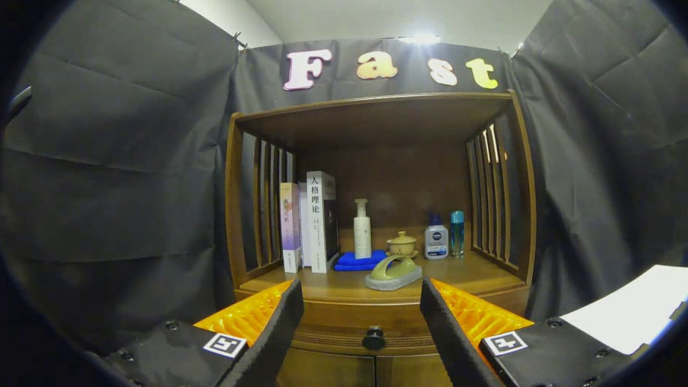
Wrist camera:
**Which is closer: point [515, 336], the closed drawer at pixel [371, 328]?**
point [515, 336]

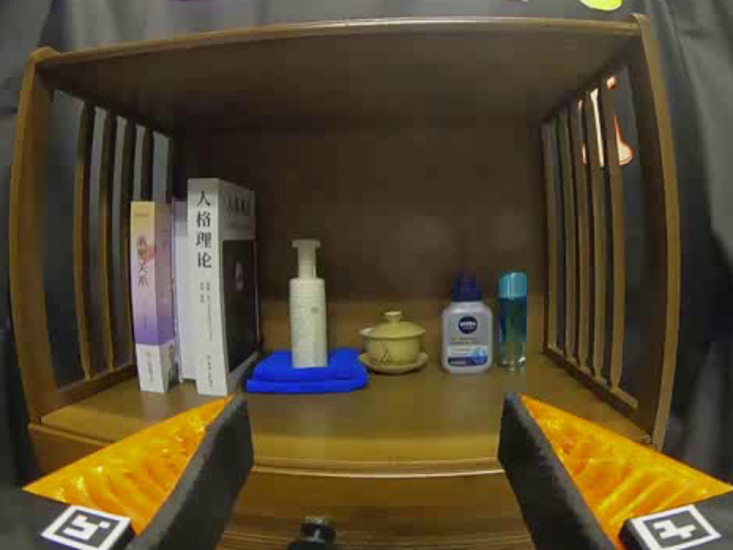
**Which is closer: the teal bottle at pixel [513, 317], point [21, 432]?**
teal bottle at pixel [513, 317]

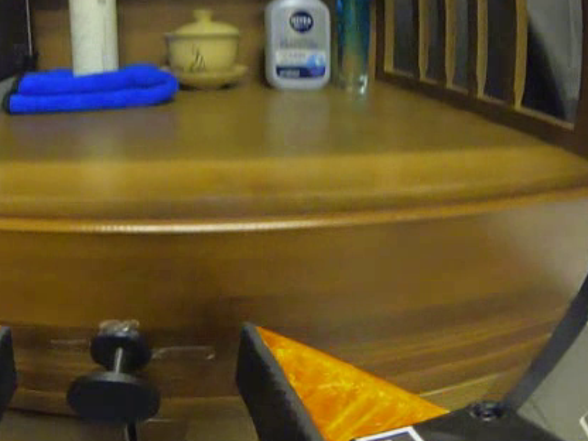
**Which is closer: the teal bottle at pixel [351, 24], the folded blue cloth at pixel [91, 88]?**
folded blue cloth

